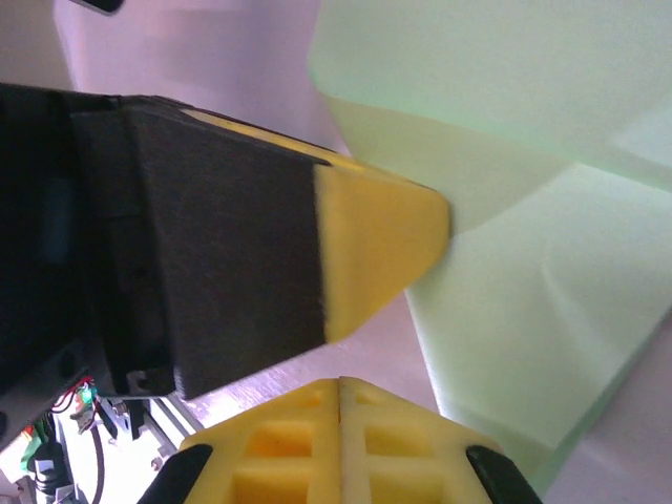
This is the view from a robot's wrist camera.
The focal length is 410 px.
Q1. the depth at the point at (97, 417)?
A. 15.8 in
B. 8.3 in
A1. A

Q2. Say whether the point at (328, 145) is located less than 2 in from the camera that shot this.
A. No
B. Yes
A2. A

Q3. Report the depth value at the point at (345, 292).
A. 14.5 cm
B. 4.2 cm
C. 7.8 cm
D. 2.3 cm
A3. C

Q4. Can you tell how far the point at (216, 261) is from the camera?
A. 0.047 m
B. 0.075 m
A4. B

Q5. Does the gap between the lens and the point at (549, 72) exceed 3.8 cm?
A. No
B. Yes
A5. B

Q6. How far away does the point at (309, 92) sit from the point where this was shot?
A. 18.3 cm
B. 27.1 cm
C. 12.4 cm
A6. C

